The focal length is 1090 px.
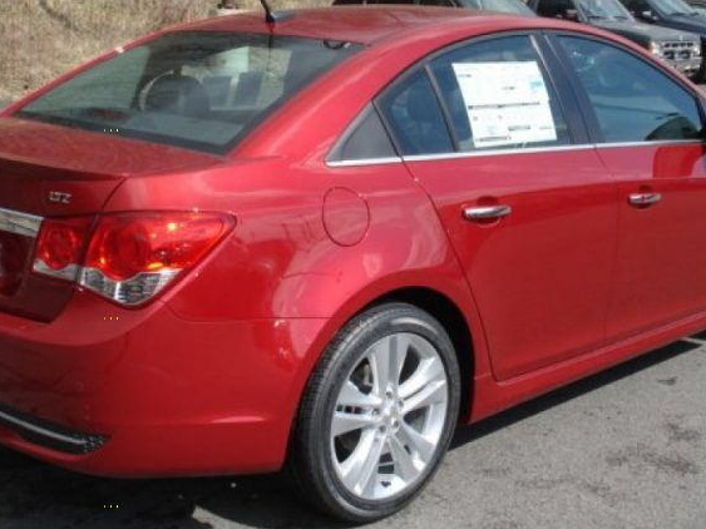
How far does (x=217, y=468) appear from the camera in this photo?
3.22 m

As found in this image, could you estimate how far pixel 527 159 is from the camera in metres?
4.02

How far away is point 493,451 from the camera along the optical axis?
418cm

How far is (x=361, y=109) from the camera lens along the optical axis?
3.59 metres

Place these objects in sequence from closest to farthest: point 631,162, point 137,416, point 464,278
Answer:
point 137,416 → point 464,278 → point 631,162

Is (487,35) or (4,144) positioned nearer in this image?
(4,144)

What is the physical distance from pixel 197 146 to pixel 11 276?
27.0 inches

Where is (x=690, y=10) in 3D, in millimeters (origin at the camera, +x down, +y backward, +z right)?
(-5333, -22830, 7084)

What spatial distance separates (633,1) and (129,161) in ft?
66.7

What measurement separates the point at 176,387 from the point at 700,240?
2.72m

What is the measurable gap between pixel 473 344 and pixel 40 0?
20083 mm

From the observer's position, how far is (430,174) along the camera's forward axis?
3.67m

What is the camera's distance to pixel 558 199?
404cm

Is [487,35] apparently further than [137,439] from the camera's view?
Yes

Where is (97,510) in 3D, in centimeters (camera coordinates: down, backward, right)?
(81, -357, -84)

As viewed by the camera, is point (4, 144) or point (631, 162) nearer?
point (4, 144)

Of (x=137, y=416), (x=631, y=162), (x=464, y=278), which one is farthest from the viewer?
(x=631, y=162)

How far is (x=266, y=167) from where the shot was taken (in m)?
3.27

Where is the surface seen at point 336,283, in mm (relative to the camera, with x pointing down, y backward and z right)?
(58, -3282, -49)

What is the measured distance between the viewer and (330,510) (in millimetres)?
3447

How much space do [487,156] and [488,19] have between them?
0.64 meters

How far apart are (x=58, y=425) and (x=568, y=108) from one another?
7.58ft

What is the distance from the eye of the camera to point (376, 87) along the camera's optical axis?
3.66 meters
